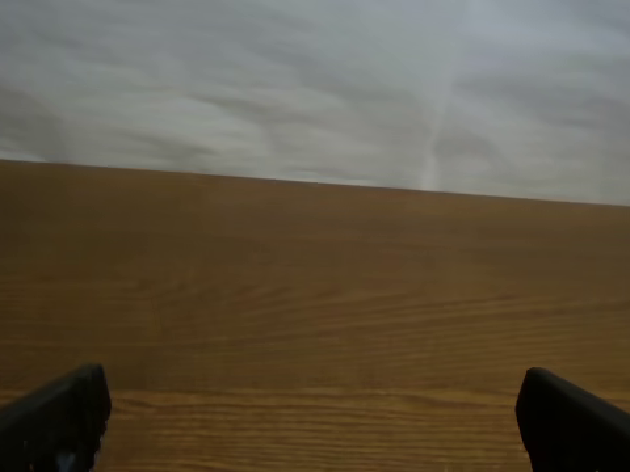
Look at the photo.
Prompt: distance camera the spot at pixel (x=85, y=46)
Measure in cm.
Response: 52.2

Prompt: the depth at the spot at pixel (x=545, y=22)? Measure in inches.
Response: 22.2

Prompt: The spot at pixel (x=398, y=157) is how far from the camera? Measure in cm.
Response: 64.4

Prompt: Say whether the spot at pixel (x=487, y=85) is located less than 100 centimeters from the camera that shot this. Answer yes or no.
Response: Yes.

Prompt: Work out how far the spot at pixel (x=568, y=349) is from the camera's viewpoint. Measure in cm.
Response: 38.9

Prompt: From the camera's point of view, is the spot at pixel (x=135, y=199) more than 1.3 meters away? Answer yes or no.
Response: No.

